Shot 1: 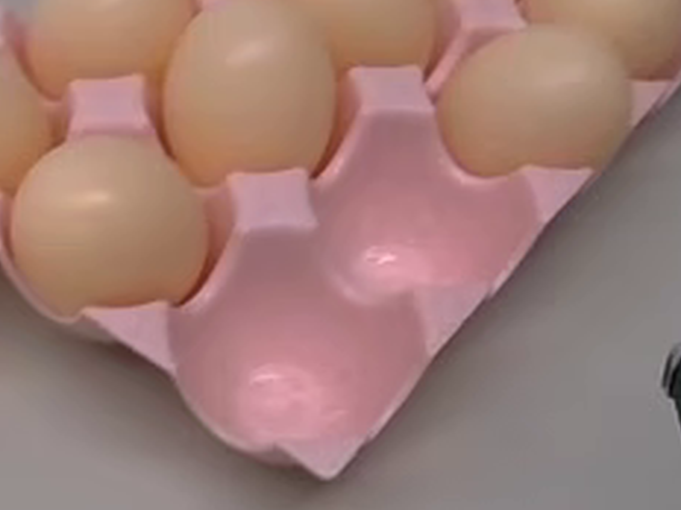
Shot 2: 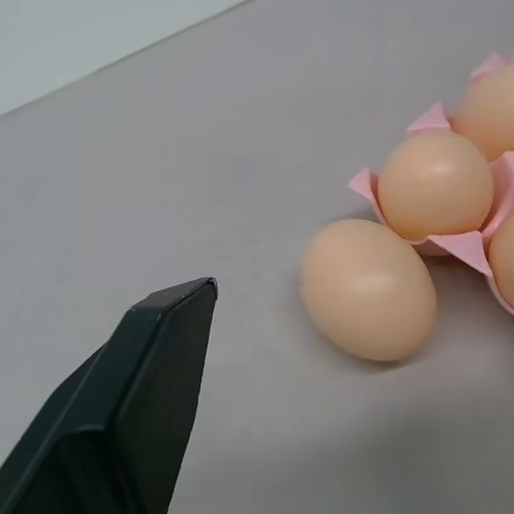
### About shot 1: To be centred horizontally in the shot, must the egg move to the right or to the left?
right

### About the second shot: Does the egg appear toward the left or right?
right

